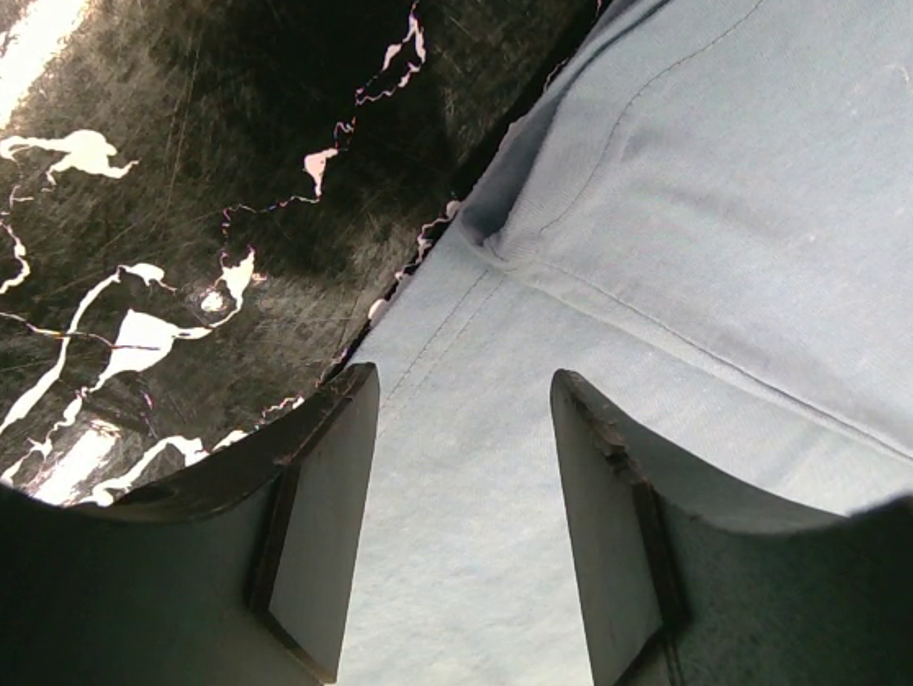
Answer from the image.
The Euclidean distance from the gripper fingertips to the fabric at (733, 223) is ninety-eight millimetres.
